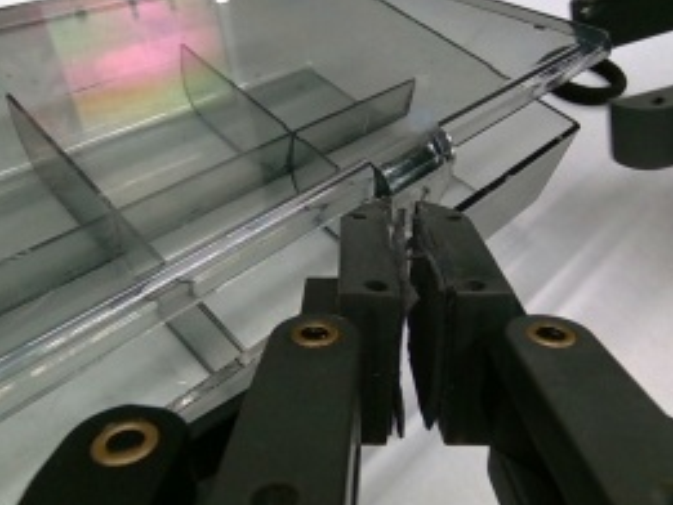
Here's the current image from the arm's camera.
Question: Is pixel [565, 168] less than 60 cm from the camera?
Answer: Yes.

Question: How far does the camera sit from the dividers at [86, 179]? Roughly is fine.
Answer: Roughly 15 cm from the viewpoint.

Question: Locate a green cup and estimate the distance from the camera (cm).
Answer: This image doesn't seem to have a green cup in it.

